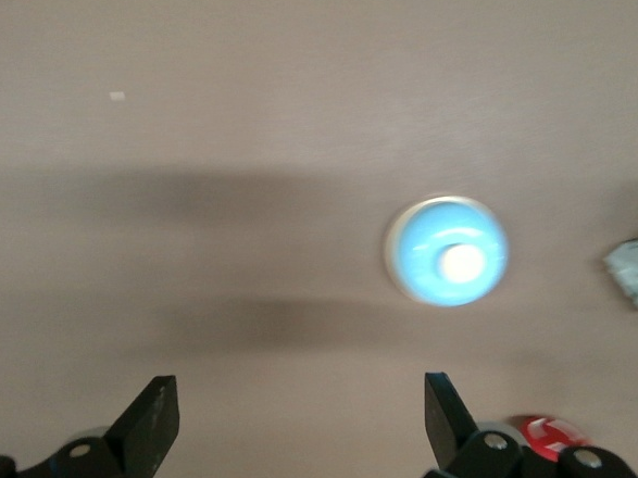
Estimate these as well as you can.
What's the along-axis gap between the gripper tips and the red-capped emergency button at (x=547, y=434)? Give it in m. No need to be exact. about 0.08 m
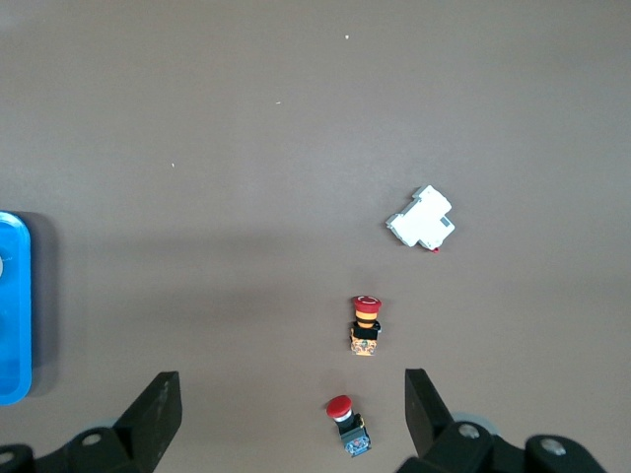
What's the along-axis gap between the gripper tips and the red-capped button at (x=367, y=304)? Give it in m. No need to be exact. about 0.35 m
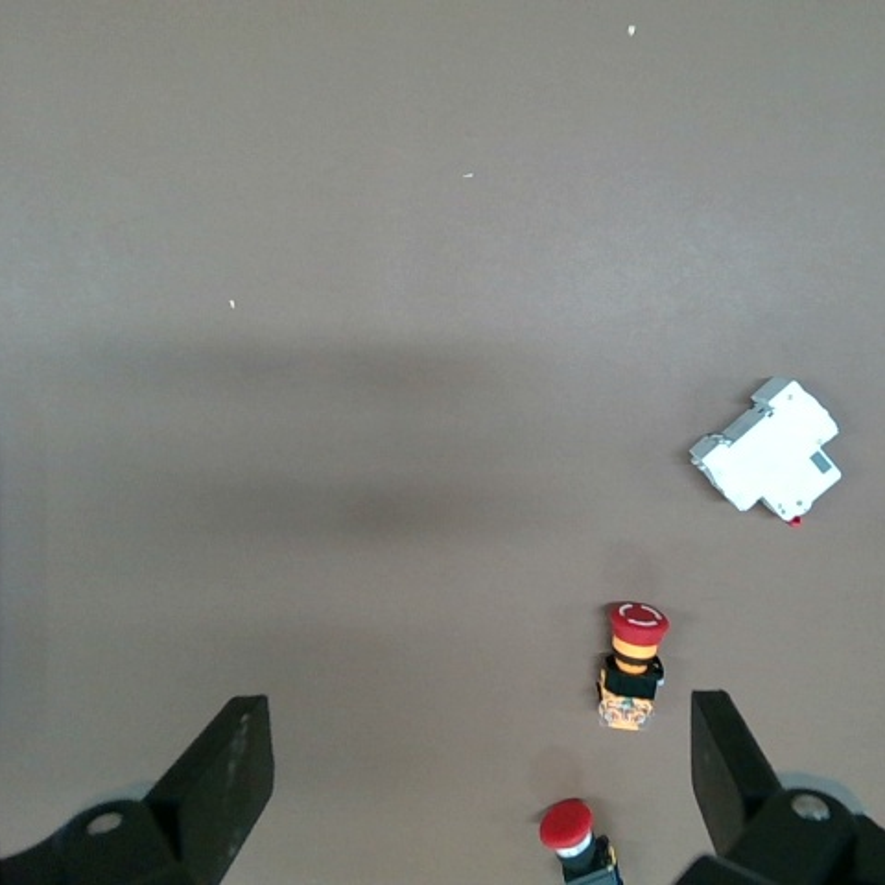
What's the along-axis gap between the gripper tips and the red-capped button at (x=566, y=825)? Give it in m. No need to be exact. about 0.29 m
